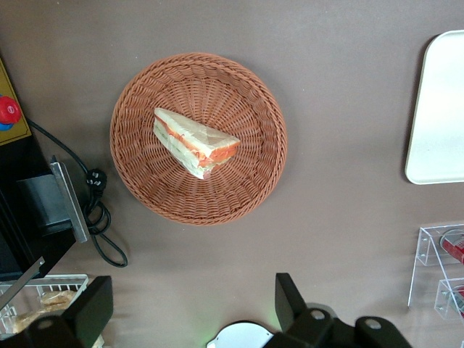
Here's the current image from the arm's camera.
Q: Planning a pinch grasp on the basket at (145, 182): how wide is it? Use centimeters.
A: approx. 27.8 centimeters
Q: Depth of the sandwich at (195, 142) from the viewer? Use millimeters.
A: approx. 422 millimeters
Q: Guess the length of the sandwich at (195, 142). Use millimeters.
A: approx. 134 millimeters
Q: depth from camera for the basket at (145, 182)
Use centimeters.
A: approx. 48.4 centimeters
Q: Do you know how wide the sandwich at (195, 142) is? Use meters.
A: approx. 0.075 meters
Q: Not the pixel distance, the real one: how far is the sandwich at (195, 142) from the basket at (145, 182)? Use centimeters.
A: approx. 12.9 centimeters
